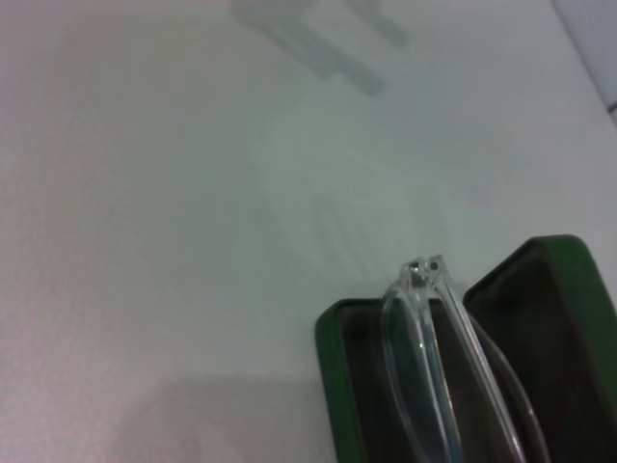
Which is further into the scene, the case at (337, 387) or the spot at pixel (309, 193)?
spot at pixel (309, 193)
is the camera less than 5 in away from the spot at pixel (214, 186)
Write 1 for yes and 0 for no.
0
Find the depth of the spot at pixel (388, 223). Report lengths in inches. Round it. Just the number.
10
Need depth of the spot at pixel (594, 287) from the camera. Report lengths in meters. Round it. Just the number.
0.18
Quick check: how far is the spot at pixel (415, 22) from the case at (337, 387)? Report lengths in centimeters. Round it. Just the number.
25
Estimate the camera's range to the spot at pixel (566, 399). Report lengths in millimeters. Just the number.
180
